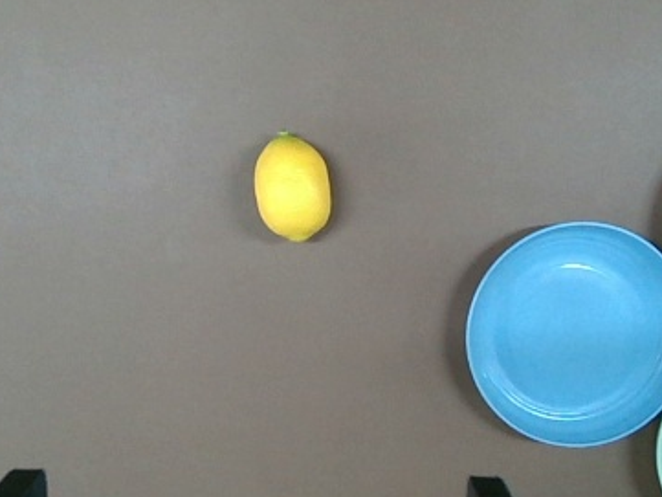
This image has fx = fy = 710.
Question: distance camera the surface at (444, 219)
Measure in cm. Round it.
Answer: About 64 centimeters from the camera.

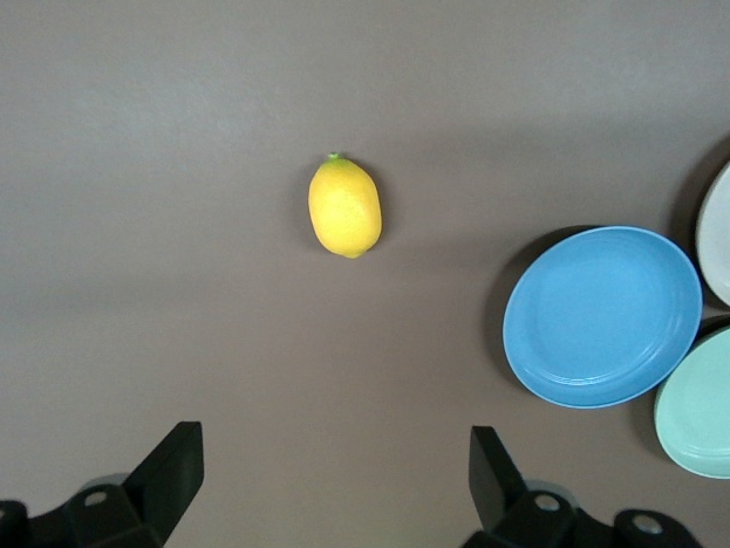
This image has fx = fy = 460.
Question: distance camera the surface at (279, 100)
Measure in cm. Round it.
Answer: About 41 centimeters from the camera.

